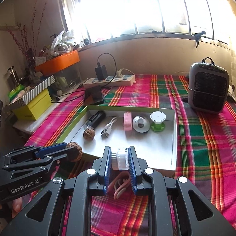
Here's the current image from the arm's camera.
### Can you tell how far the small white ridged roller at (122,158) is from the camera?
The distance from the camera to the small white ridged roller at (122,158) is 11.2 centimetres.

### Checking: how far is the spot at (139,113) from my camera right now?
The depth at the spot at (139,113) is 27.4 centimetres.

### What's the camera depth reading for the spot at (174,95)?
The camera sees the spot at (174,95) at a depth of 34.4 centimetres.

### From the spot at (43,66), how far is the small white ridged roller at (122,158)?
The direct distance between the spot at (43,66) and the small white ridged roller at (122,158) works out to 65.5 centimetres.

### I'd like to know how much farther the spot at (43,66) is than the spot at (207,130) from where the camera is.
Subtracting the depth of the spot at (207,130) from that of the spot at (43,66) gives 27.5 centimetres.

